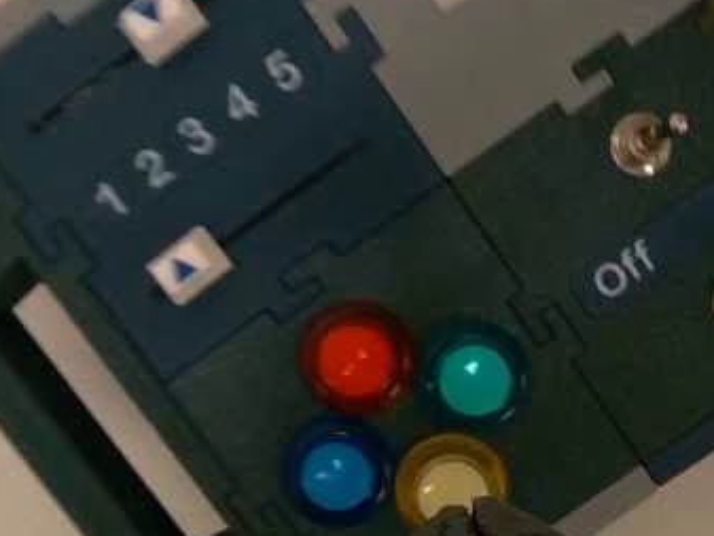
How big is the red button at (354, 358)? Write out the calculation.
Actual span ≈ 3.1 cm
Endpoints: (301, 358), (412, 358)
Span in the image = 412 - 301 = 111 px
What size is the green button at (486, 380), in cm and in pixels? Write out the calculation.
Actual span ≈ 2.1 cm
Endpoints: (437, 380), (513, 380)
Span in the image = 513 - 437 = 76 px
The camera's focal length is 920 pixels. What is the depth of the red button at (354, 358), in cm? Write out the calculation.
Depth = focal length * actual span / span in the image = 920 * 3.1 / 111 = 25.7 cm
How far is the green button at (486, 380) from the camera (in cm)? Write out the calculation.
Depth = focal length * actual span / span in the image = 920 * 2.1 / 76 = 25.4 cm
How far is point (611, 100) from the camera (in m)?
0.253
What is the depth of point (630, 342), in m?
0.263
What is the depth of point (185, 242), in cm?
24.6
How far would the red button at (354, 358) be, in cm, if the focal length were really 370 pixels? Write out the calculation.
Depth = focal length * actual span / span in the image = 370 * 3.1 / 111 = 10.3 cm
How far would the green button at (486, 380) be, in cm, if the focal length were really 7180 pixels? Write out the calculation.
Depth = focal length * actual span / span in the image = 7180 * 2.1 / 76 = 198.4 cm
